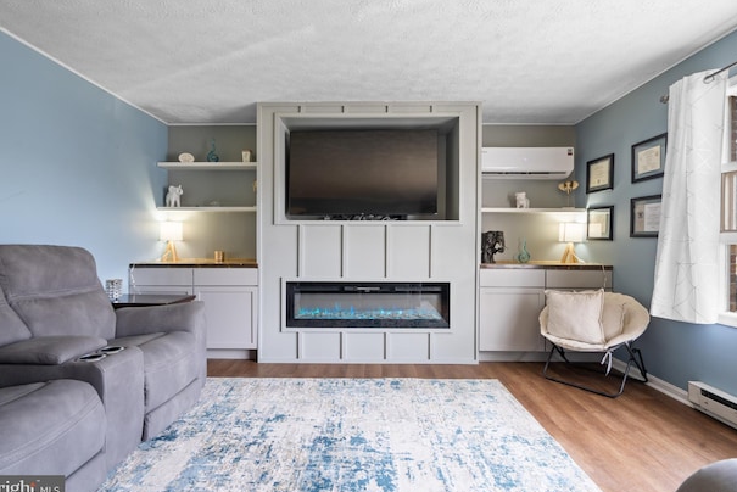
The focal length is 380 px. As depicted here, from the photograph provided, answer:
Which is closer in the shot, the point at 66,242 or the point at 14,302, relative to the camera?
the point at 14,302

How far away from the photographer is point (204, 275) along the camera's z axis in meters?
3.53

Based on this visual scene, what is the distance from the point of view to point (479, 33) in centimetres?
231

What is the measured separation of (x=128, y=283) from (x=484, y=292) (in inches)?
129

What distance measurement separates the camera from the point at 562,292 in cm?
319

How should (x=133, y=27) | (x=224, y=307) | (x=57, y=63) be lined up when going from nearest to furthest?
(x=133, y=27) < (x=57, y=63) < (x=224, y=307)

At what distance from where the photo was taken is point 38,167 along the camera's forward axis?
2.52 m

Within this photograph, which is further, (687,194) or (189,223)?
(189,223)

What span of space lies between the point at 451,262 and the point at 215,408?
222cm

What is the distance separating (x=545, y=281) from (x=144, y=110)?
4176 millimetres

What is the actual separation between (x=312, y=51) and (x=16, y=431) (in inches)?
96.7

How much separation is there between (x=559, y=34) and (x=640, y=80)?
1.20 metres

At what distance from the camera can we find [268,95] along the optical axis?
3322 millimetres

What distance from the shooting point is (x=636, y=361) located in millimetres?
3106

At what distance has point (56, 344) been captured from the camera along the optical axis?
5.69 ft

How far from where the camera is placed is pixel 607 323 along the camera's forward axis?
3.04 metres

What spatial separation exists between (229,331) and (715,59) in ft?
13.7

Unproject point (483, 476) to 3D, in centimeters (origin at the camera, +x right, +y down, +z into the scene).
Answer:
(53, 108, 177)

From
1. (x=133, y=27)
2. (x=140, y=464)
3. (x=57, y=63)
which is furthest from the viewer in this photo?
(x=57, y=63)

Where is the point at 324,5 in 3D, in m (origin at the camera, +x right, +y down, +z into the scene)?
(-0.24, -1.31, 2.05)

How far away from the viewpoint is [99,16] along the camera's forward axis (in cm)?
216

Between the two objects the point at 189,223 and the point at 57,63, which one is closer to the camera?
the point at 57,63

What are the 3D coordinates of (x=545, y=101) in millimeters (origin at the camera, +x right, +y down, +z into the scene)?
(1619, -1322, 3446)
